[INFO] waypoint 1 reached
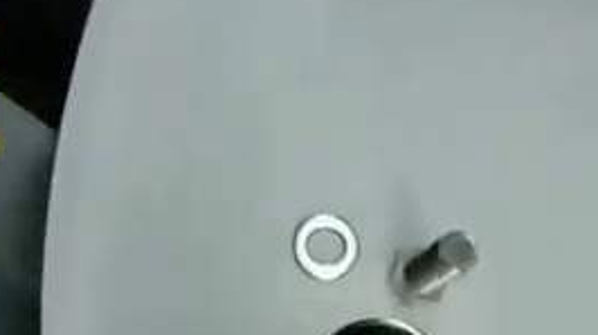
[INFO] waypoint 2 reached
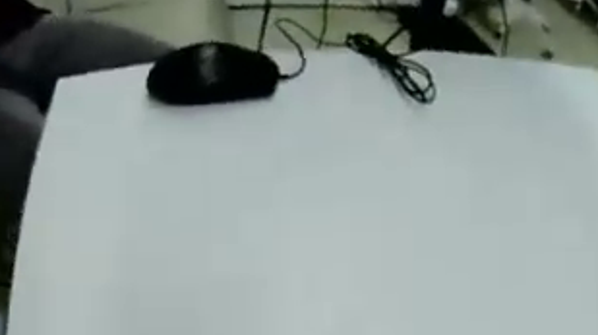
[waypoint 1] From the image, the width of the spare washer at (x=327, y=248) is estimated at 4 centimeters.
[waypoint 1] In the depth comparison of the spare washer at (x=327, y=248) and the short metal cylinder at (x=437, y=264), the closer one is the short metal cylinder.
